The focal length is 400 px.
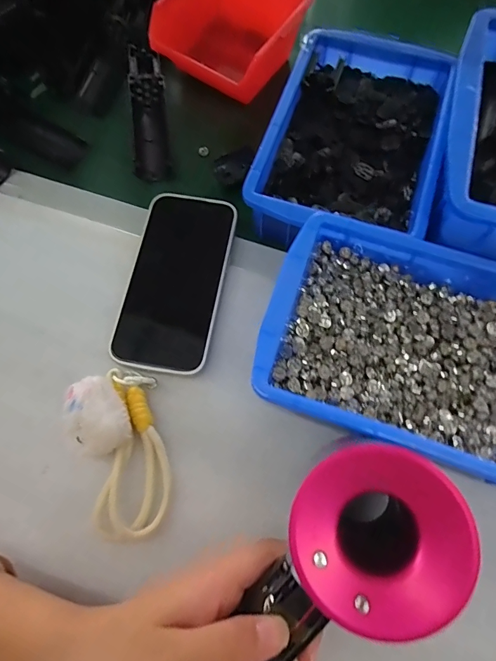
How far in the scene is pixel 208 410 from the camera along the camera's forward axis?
296mm

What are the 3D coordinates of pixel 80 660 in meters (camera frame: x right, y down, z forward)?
(-0.079, 0.156, 0.189)

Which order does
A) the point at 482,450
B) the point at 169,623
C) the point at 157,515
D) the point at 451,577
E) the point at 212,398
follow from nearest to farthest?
the point at 451,577, the point at 169,623, the point at 482,450, the point at 157,515, the point at 212,398

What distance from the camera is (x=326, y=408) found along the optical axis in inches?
9.05

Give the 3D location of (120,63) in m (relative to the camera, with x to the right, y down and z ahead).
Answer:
(-0.129, -0.269, 0.402)

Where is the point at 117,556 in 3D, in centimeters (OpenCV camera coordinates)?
(-8.3, 14.3, 25.2)

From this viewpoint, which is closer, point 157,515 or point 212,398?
point 157,515

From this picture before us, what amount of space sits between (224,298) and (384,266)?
0.396 ft

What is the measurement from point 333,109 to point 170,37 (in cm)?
17.3

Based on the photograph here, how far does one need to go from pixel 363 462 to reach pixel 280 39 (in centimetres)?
35.6

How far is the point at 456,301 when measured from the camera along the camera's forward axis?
28.6 centimetres

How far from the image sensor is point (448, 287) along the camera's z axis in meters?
0.288

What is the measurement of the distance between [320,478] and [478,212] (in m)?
0.204

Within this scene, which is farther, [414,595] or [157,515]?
[157,515]

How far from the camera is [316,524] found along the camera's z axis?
180mm

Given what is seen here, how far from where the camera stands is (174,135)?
0.374 metres

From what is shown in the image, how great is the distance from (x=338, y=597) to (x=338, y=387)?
11.9 cm

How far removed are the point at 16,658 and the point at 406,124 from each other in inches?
17.28

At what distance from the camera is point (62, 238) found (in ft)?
1.161

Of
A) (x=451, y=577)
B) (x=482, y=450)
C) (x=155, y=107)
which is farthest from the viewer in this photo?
(x=155, y=107)

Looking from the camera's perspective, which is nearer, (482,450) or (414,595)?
(414,595)

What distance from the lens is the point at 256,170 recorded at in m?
0.304

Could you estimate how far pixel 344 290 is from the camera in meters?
0.278
